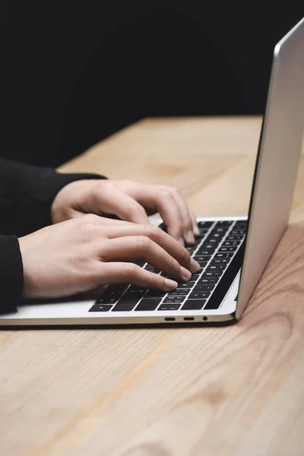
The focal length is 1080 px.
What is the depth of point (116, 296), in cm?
106.0
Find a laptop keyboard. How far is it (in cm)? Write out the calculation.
Position in the image: (192, 290)
Endpoints: (89, 310), (244, 237)
Apparent size = √((244 − 89)² + (310 − 237)²) = 171 px
True size ≈ 17.0 cm
Depth = focal length × true size ÷ apparent size = 1080 × 17.0 ÷ 171 = 107.4 cm
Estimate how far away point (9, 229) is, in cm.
140.9
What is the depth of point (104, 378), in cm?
94.3
